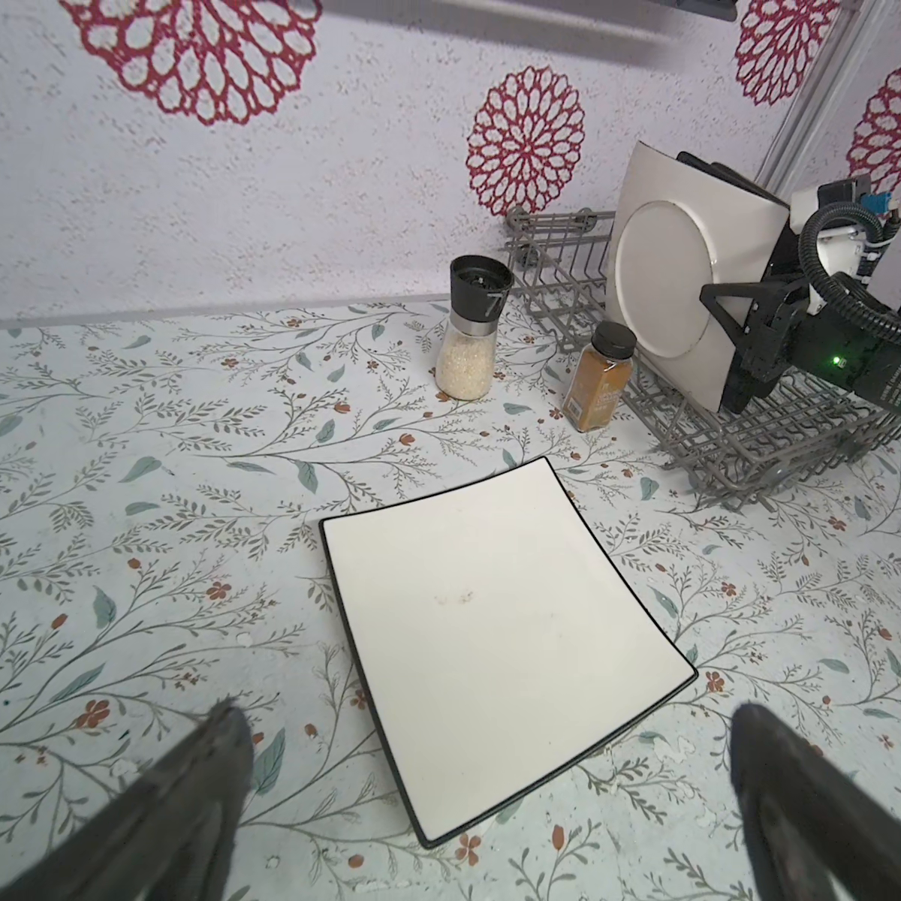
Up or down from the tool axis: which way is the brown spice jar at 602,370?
down
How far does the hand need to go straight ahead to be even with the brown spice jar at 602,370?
0.42m
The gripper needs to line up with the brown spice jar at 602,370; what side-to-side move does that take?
right by 0.11m
